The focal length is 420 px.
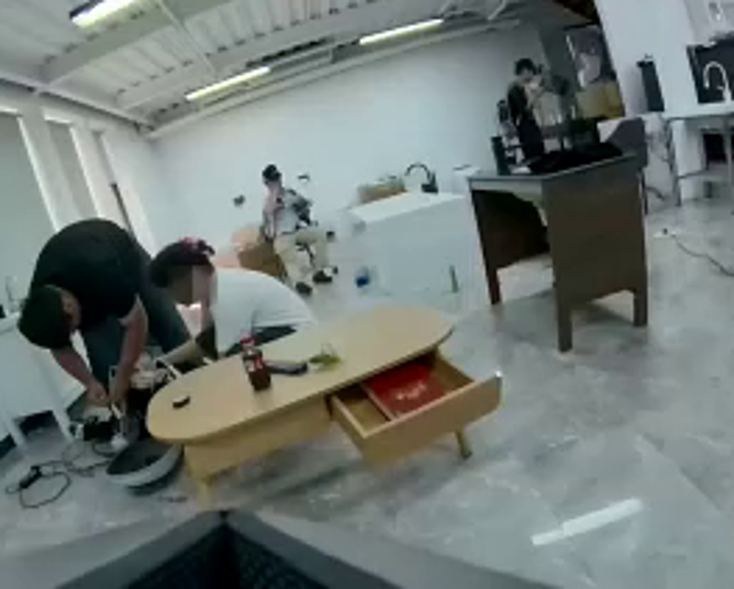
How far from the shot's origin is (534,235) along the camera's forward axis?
2.485 metres

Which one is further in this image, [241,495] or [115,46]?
[115,46]

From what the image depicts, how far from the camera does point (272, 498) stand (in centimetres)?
133.8

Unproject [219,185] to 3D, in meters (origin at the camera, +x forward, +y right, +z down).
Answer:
(5.647, -2.044, -1.589)

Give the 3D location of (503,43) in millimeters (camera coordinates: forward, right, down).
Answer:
(5758, 2113, -3533)

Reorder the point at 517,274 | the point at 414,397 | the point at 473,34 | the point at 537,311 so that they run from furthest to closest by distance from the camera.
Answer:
1. the point at 473,34
2. the point at 517,274
3. the point at 537,311
4. the point at 414,397

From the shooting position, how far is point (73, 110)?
3.837 metres

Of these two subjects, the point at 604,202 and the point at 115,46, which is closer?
the point at 604,202

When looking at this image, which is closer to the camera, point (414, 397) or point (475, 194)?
point (414, 397)

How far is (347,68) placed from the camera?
5.548m

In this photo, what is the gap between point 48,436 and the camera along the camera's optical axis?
2014 millimetres

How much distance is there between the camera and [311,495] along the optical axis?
133.0cm

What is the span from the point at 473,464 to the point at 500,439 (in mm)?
154

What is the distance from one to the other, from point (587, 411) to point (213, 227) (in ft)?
17.734

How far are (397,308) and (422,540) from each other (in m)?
0.775

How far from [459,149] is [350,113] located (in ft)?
5.259

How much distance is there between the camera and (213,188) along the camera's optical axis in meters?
5.645

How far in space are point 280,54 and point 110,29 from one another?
261.4cm

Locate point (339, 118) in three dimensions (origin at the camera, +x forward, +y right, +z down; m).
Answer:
(5.680, -0.303, -2.432)

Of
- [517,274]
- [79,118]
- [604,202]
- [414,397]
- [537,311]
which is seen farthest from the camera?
[79,118]

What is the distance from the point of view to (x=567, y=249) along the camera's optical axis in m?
1.758

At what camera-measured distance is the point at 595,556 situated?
93.1 cm

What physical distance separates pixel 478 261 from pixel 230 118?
13.387 feet
